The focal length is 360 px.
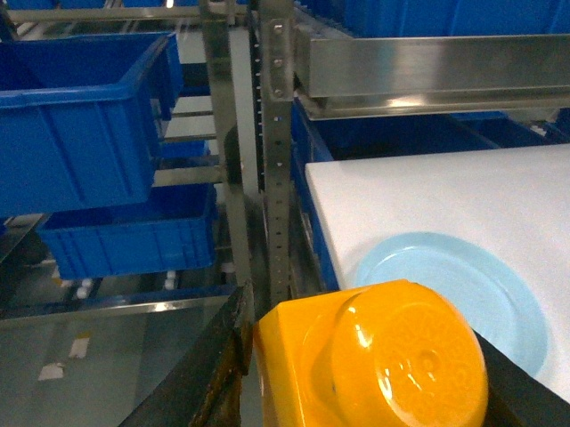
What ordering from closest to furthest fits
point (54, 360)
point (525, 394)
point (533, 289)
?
point (525, 394) < point (533, 289) < point (54, 360)

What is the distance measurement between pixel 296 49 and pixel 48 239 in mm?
783

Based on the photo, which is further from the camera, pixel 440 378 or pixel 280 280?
pixel 280 280

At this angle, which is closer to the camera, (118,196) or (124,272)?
(118,196)

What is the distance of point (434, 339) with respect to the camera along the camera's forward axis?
0.064m

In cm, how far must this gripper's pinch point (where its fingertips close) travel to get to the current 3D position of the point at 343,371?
3.8

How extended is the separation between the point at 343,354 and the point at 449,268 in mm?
386

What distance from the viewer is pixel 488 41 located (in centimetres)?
45.3

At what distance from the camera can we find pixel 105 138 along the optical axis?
0.476m

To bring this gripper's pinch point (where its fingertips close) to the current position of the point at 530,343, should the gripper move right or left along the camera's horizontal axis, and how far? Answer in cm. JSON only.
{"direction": "right", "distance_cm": 21.5}

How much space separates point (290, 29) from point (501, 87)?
315 millimetres

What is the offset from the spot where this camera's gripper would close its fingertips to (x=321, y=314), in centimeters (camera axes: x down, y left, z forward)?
(-0.3, 0.3, -2.4)

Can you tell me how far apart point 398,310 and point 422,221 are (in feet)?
1.421

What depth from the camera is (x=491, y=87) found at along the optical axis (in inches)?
19.43

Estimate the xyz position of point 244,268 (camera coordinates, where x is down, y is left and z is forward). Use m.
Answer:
(0.116, 0.116, 0.888)

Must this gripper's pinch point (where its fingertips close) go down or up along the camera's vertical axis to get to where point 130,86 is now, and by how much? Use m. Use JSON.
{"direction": "up", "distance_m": 0.193}

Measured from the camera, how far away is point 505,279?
390 mm

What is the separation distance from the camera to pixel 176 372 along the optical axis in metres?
0.068

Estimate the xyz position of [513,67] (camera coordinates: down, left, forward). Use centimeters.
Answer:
(-20.8, -29.8, 47.9)

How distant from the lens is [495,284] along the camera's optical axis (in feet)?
1.288

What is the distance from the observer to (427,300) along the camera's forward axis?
67 mm

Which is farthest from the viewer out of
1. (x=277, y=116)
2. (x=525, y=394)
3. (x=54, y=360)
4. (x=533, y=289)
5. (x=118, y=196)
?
(x=54, y=360)

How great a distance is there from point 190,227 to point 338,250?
61.4cm

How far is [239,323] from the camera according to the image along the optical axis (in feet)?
0.253

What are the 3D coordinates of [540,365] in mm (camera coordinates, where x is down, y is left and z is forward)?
(127, -218, 313)

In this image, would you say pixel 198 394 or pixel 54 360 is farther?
pixel 54 360

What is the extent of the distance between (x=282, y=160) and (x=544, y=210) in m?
0.448
